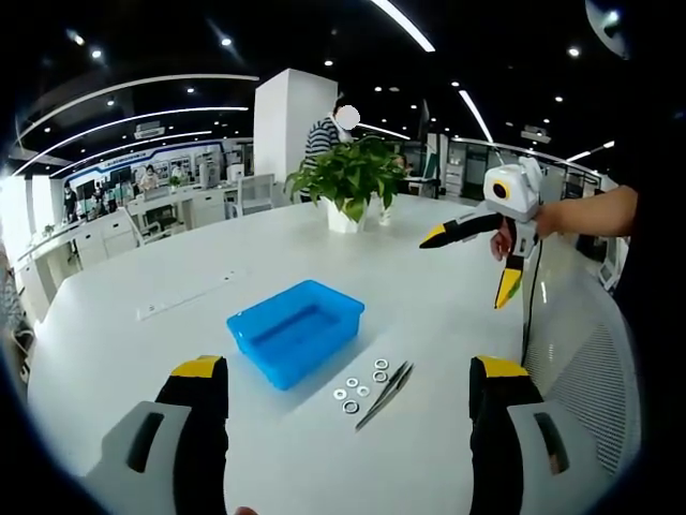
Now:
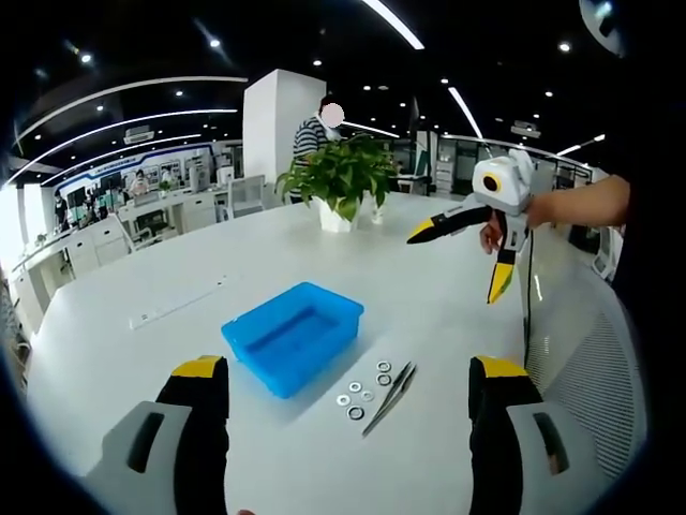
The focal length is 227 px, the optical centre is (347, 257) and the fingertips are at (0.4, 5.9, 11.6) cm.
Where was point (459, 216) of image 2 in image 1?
[470, 222]
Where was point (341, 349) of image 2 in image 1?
[341, 345]
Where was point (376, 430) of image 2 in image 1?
[370, 424]
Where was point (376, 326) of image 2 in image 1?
[377, 325]
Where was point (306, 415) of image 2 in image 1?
[303, 407]
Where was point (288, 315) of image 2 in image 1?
[292, 311]
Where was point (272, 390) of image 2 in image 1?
[272, 381]
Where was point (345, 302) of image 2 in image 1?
[347, 300]
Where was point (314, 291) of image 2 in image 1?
[318, 288]
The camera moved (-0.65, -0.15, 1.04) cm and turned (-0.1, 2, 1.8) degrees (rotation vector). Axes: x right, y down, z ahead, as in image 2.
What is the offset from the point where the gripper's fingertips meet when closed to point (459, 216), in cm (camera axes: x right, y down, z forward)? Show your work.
Match in image 1: (470, 222)
Lens distortion: too large to triangulate
Depth ~ 27.6 cm
Right of the camera ~ 15.2 cm
Down from the camera ~ -5.6 cm
Offset = (right, down, depth) - fingertips = (15.2, -5.6, 27.6) - (0.4, 5.9, 11.6) = (14.8, -11.5, 16.0) cm
Would the fingertips close on that exact spot? no
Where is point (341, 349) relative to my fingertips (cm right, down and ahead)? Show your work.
Match in image 1: (341, 345)
Lens distortion: small
With the camera's turn undone = (341, 345) rotated by (0.1, -2, -1.8) degrees = (336, 345)
Parallax in x = 336 - 341 = -5 px, too small to triangulate
Depth ~ 29.4 cm
Right of the camera ~ -0.8 cm
Down from the camera ~ 12.6 cm
Offset = (right, down, depth) - fingertips = (-0.8, 12.6, 29.4) - (0.4, 5.9, 11.6) = (-1.2, 6.7, 17.8) cm
Would the fingertips close on that exact spot? no
